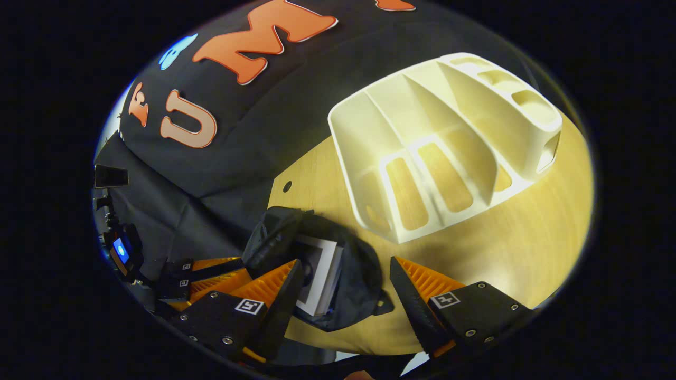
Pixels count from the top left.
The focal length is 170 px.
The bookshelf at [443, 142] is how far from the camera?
285 mm
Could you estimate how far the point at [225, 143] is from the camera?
534 mm
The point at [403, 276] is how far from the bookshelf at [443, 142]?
310 mm
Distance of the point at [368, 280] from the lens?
231 mm
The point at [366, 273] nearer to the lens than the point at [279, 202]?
yes
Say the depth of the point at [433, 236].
226 mm
